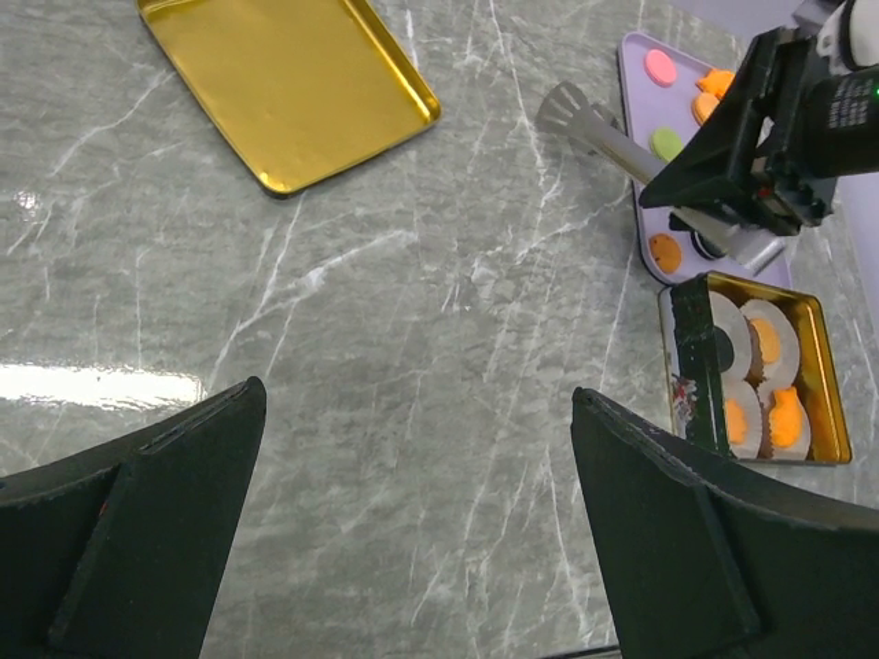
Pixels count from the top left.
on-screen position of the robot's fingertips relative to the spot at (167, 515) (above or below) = above
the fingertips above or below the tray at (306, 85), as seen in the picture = below
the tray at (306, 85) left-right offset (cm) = left: 10.1
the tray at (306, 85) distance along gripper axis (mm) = 334
